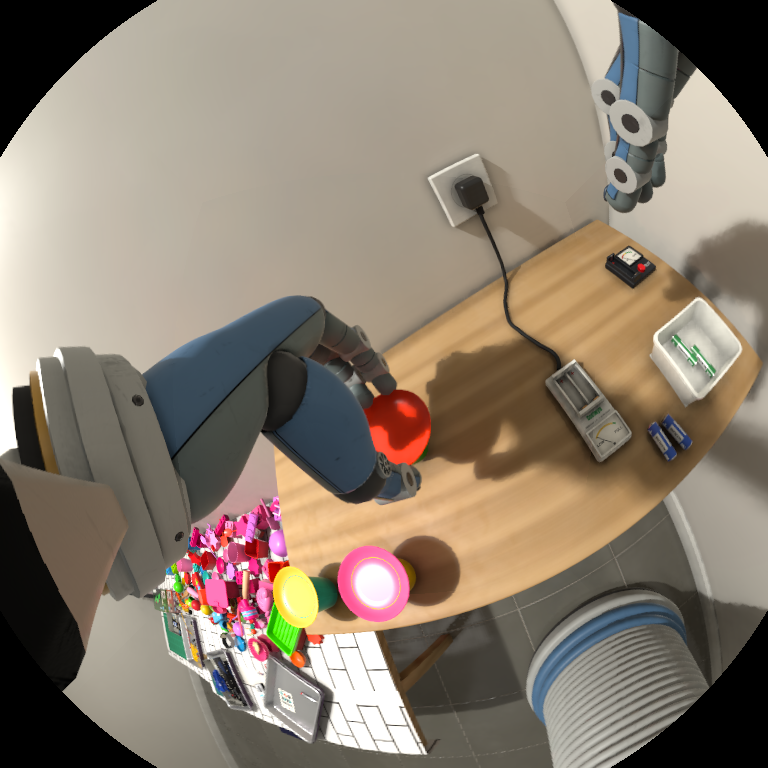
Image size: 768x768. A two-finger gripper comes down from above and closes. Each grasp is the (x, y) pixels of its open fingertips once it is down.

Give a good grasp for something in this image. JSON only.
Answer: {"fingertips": [[690, 377], [694, 343]]}

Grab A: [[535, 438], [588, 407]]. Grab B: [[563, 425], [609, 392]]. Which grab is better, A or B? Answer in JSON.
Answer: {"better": "B", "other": "finger_hits_object"}

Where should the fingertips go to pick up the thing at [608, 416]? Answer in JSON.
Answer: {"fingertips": [[564, 426], [609, 392]]}

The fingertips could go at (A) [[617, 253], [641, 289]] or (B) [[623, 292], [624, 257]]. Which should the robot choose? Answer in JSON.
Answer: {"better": "A", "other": "finger_hits_object"}

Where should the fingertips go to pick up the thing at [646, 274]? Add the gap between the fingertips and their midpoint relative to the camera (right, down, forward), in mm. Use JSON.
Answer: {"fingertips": [[602, 261], [647, 286]], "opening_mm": 89, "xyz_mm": [377, -173, 275]}

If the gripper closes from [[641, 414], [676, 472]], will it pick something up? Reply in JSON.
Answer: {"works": true}

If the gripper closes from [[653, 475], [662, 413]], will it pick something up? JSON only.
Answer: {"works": false, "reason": "blocked"}

